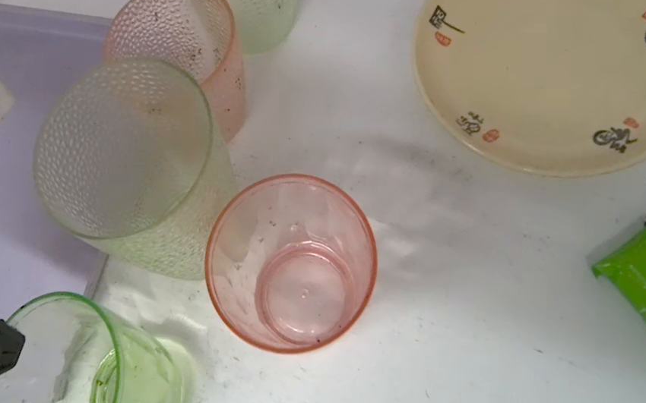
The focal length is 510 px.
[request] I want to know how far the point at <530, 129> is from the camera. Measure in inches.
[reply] Roughly 12.3 in.
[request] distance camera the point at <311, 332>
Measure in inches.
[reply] Roughly 11.1 in.
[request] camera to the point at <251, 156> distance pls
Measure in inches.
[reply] Roughly 12.7 in.
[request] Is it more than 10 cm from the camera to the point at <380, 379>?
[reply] Yes.
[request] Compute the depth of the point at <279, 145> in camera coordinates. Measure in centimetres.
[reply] Roughly 32.4 cm.
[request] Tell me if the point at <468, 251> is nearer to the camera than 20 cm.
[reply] No.
